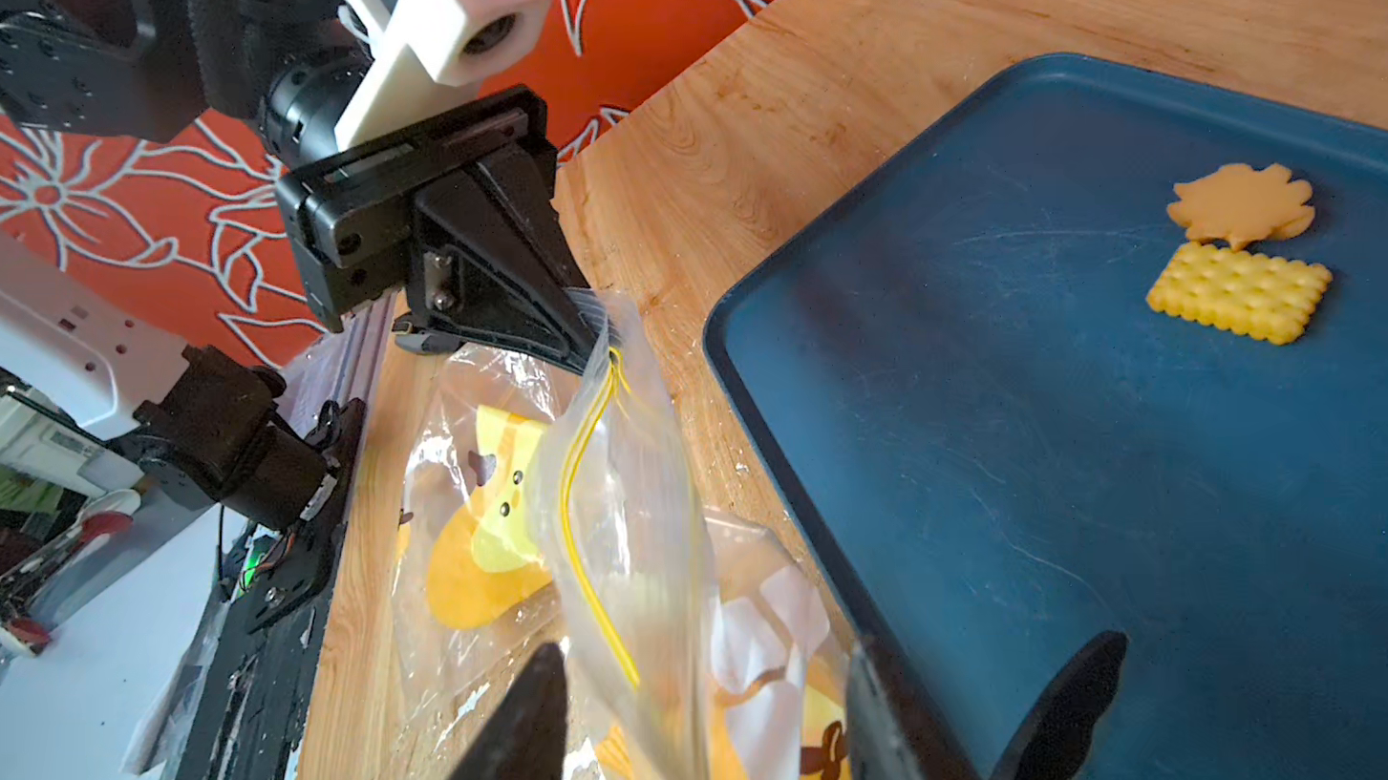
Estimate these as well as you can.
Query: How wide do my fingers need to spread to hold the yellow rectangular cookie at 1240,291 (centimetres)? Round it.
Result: 3 cm.
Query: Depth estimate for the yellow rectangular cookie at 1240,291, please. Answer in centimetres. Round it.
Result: 24 cm.
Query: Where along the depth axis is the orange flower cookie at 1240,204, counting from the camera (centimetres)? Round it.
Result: 26 cm.
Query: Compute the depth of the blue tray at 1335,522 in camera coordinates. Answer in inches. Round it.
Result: 8 in.
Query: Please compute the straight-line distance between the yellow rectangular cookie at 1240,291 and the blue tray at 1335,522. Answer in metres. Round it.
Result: 0.08 m.
